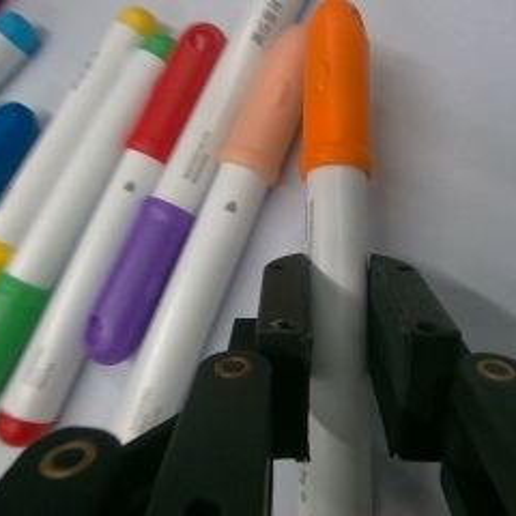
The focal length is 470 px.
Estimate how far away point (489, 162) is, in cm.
12.2
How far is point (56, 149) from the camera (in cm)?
15.2
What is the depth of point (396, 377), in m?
0.073
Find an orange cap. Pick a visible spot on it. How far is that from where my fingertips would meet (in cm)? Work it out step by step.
Where the fingertips would meet: at (326, 285), depth ≈ 11.2 cm
Orange cap: at (336, 97), depth ≈ 9.9 cm
Ahead = object depth - fingertip depth = 9.9 - 11.2 = -1.3 cm
Right of the fingertips ≈ 0.1 cm
Down from the fingertips ≈ -4.1 cm
Straight-line distance = sqrt(ahead^2 + right^2 + down^2) = sqrt((-1.3)^2 + 0.1^2 + (-4.1)^2) = 4.3 cm
